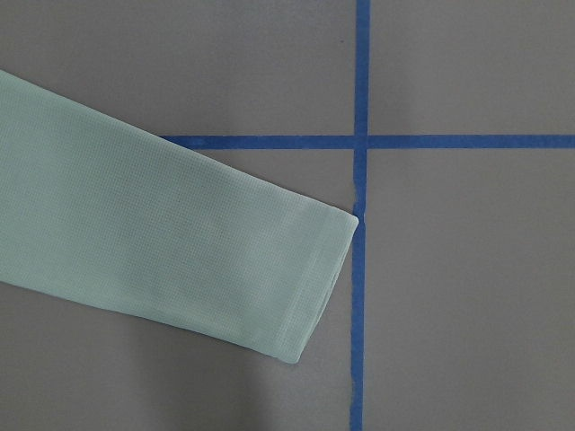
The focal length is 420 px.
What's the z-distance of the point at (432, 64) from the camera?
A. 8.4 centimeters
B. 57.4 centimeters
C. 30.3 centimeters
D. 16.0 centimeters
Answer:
C
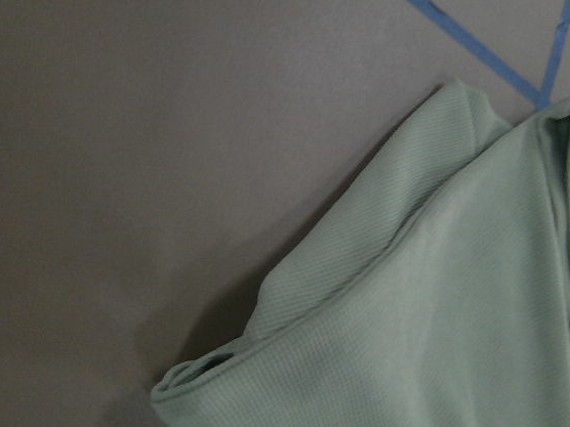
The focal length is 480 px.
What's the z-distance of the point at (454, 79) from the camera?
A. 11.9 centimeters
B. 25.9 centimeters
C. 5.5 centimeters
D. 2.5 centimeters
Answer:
B
